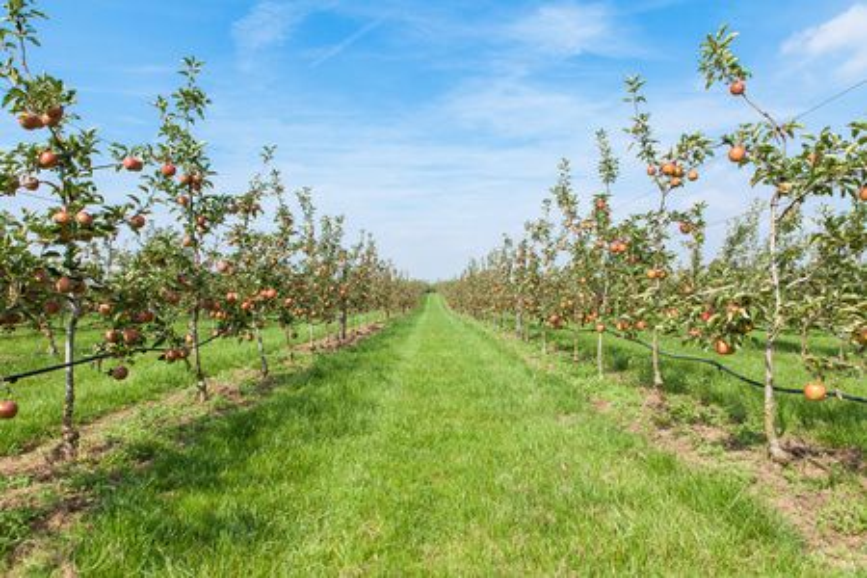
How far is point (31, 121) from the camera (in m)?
3.216
